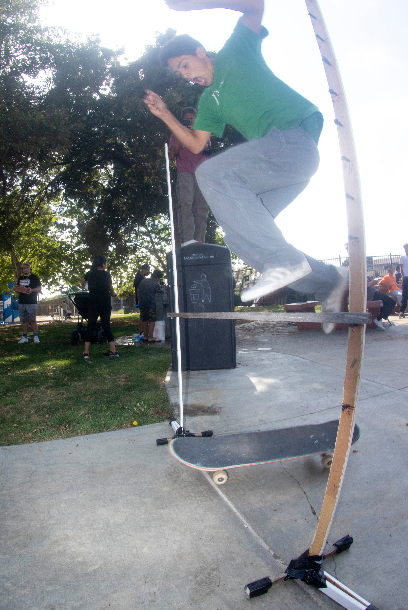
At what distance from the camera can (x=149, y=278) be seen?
937 centimetres

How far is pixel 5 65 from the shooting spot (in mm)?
10375

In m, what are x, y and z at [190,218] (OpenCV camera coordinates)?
(-0.18, -1.17, 5.00)

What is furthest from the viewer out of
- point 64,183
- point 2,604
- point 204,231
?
point 64,183

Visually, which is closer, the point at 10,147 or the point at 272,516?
the point at 272,516

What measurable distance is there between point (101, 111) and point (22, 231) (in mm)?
8637

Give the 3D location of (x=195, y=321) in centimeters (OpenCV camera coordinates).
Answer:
(-13, 26, 553)

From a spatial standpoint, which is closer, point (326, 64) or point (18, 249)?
point (326, 64)

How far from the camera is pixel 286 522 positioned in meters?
1.88

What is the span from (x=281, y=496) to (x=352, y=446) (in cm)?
85

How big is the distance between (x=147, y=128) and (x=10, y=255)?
16.1 meters

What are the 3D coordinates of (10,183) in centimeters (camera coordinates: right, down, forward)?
(-594, -374, 1138)

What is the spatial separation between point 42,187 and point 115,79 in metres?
4.47

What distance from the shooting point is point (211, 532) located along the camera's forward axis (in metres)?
1.82

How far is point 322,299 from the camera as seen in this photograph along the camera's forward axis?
2.29 meters

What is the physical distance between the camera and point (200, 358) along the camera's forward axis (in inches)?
221

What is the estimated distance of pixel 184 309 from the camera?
18.3 ft

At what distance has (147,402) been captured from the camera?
3.94 meters

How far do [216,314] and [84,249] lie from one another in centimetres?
1799

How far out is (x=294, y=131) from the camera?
214cm

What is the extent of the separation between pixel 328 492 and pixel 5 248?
49.4 ft

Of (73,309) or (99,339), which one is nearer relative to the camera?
(99,339)

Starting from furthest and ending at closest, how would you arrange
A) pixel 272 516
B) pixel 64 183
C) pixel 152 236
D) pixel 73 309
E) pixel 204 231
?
pixel 73 309 > pixel 152 236 > pixel 64 183 > pixel 204 231 > pixel 272 516
